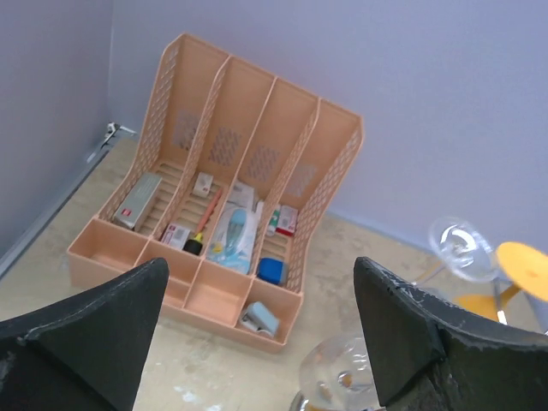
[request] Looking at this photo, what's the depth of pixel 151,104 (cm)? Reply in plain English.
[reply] Its depth is about 50.5 cm.
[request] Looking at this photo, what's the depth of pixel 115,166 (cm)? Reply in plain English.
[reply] Its depth is about 64.6 cm.
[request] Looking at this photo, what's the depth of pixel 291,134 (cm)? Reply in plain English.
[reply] Its depth is about 60.7 cm.
